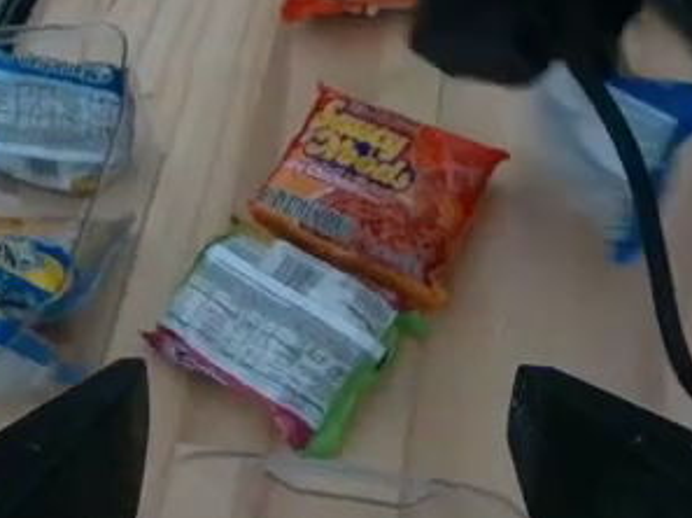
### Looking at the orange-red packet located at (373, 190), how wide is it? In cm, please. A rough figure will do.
13 centimeters

